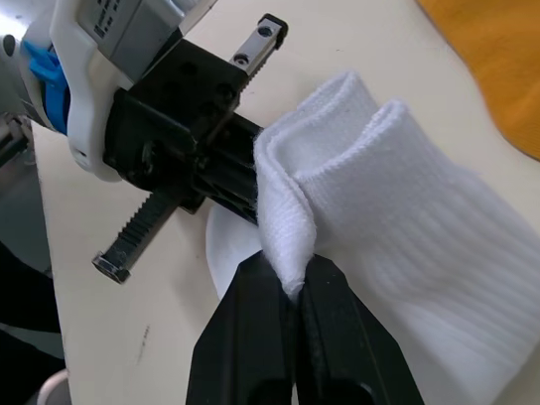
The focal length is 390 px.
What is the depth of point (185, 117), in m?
0.12
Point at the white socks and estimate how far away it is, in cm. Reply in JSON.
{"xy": [407, 253], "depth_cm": 9.2}
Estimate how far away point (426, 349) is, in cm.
9.9
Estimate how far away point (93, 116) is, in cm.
12.1
